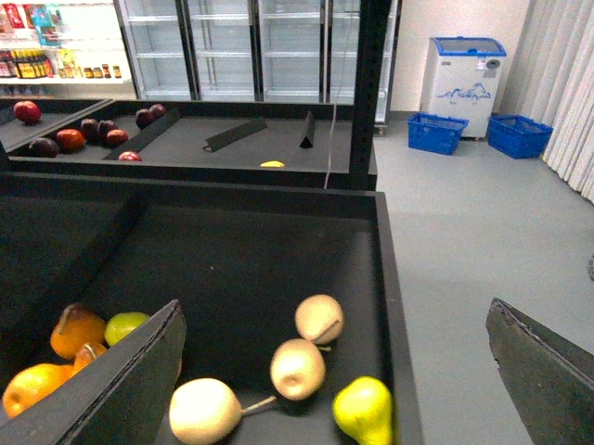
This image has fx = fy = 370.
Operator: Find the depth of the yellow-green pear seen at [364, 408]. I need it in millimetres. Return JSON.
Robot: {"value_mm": 435}
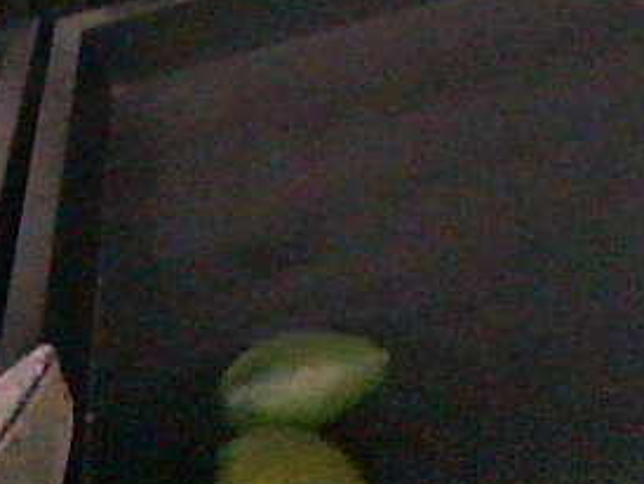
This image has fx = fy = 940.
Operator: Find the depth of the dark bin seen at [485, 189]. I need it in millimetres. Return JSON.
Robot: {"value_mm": 632}
